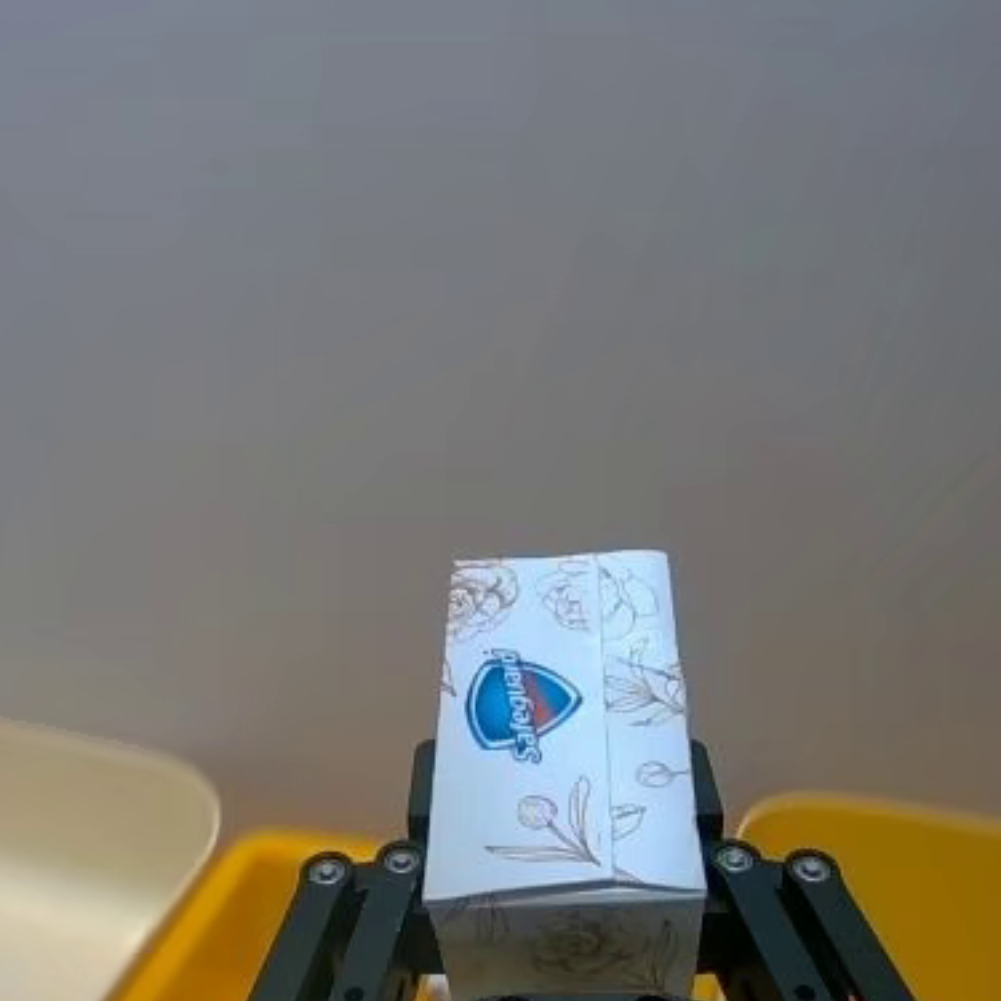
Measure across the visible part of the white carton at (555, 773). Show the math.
Actual size ≈ 3.5 cm
Endpoints: (433, 777), (686, 770)
Size in the image = √((686 − 433)² + (777 − 770)²) = 253 px
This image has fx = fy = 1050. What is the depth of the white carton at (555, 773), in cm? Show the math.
Depth = focal length × actual size ÷ size in the image = 1050 × 3.5 ÷ 253 = 14.5 cm
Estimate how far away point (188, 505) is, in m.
0.377
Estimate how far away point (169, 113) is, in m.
0.321
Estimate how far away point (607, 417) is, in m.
0.326
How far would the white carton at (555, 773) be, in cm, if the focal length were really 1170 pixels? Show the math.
Depth = focal length × actual size ÷ size in the image = 1170 × 3.5 ÷ 253 = 16.2 cm
